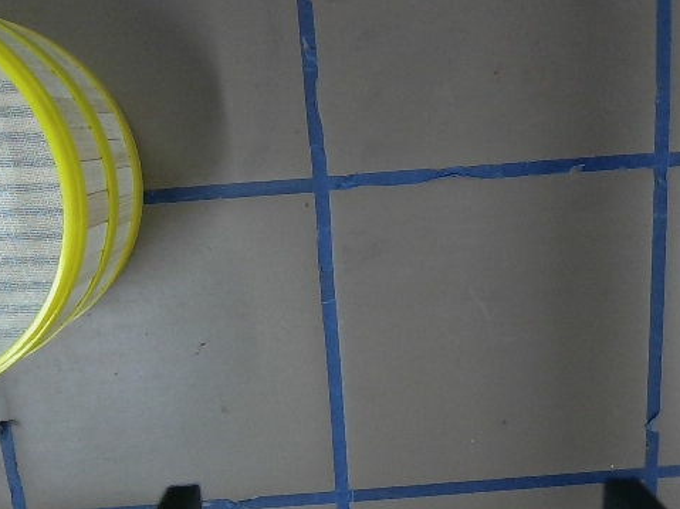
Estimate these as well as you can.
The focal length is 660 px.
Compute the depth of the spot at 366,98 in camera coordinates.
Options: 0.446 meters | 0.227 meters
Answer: 0.446 meters
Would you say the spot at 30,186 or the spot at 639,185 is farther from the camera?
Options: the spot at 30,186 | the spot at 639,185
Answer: the spot at 639,185
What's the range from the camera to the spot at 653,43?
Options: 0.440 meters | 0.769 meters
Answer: 0.440 meters
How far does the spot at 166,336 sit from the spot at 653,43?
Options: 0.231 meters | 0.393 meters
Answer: 0.393 meters
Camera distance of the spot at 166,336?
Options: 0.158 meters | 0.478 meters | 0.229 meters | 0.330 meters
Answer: 0.478 meters
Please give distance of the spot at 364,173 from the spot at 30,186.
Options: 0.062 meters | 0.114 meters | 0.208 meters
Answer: 0.208 meters
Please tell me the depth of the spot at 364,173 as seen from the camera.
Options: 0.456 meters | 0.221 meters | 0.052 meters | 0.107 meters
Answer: 0.456 meters
